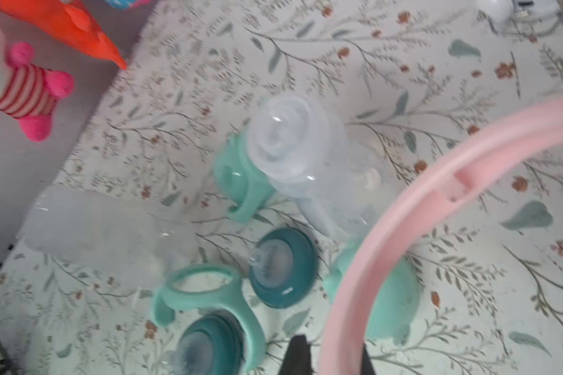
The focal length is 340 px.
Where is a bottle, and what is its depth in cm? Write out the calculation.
Pixel: (322, 169)
Edge pixels: (287, 196), (347, 136)
Size in the image = √((347 - 287)² + (196 - 136)²) = 85 px
True size ≈ 5.1 cm
Distance = focal length × true size / size in the image = 340 × 5.1 / 85 = 20.4 cm
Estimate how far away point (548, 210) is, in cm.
25.4
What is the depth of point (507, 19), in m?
0.312
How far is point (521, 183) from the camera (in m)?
0.269
